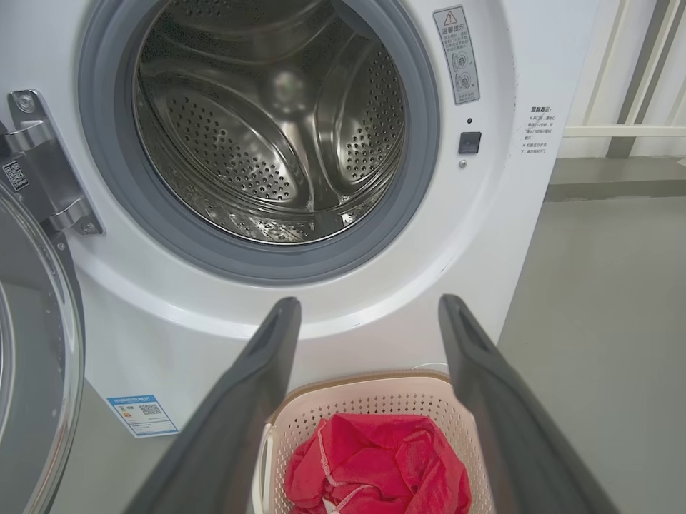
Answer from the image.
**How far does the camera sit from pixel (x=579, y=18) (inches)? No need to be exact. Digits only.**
11

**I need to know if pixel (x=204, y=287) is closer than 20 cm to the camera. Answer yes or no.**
No.

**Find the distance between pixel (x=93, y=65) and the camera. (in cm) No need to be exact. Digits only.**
28

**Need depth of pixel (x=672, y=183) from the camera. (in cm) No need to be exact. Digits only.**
117

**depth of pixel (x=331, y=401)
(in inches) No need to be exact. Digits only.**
20

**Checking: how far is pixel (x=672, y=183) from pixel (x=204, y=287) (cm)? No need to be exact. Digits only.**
160

